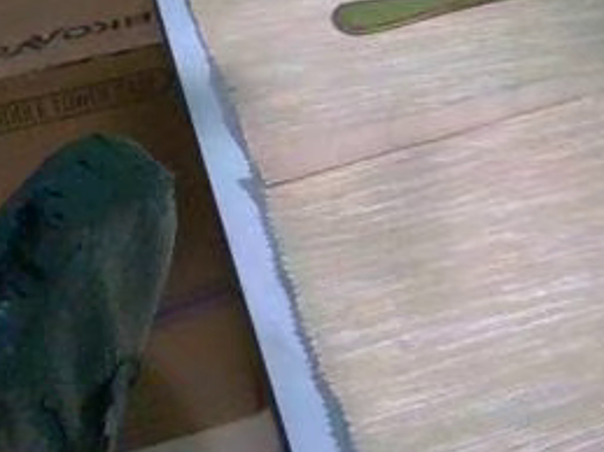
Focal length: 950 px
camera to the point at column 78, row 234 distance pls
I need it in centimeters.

8.4 cm.

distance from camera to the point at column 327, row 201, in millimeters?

299 mm.

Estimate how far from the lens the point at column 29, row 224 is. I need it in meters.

0.082 m.

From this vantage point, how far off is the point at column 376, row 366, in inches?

10.2 in.

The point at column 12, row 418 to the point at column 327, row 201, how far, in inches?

9.1 in.

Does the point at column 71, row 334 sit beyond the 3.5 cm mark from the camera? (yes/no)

Yes.

